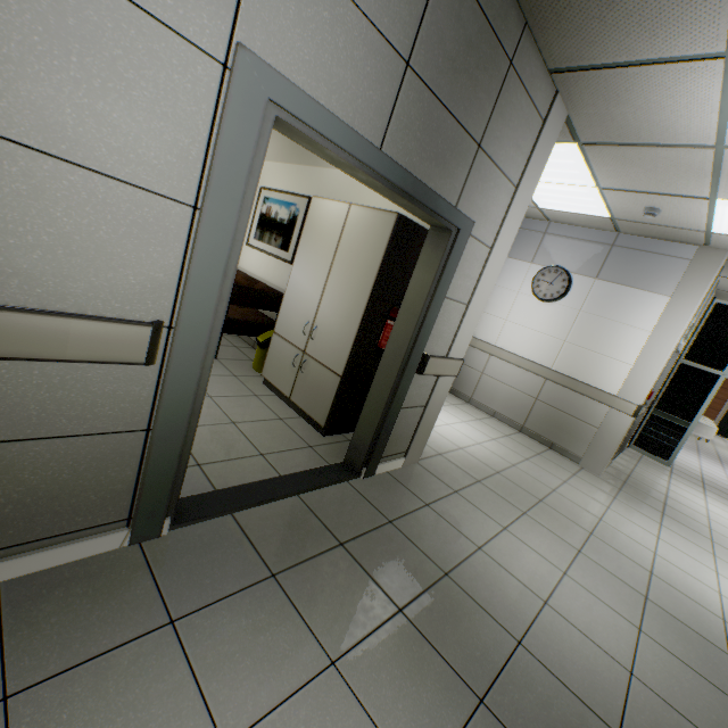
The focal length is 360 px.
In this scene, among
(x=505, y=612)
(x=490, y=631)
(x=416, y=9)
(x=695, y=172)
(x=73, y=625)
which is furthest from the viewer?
(x=695, y=172)

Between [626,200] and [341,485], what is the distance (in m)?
4.38

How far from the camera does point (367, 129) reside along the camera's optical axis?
1.77 meters

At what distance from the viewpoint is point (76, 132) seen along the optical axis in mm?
1099

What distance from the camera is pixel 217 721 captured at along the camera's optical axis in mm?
1274

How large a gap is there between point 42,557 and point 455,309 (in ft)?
9.43

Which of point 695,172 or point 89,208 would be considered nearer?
point 89,208

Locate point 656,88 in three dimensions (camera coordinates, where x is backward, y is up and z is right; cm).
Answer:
(-233, 177, 187)

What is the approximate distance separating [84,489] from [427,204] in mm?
2288

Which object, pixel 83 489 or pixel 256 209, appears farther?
pixel 256 209

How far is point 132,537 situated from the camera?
1775mm

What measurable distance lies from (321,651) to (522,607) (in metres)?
1.38

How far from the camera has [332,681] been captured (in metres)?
1.52

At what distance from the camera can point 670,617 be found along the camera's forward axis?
2.71m

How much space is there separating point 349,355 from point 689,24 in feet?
9.22

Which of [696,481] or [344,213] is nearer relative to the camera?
[344,213]

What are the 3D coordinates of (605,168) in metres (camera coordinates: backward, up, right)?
(-3.57, 1.91, 2.37)

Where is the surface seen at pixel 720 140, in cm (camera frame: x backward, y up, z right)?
(-262, 161, 257)

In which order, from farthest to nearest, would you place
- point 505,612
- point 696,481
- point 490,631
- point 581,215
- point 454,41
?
point 696,481 > point 581,215 > point 505,612 > point 490,631 > point 454,41

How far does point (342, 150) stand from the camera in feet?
5.64

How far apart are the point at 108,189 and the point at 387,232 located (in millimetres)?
2175

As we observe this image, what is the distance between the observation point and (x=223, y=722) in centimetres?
128

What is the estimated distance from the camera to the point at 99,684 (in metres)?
1.26
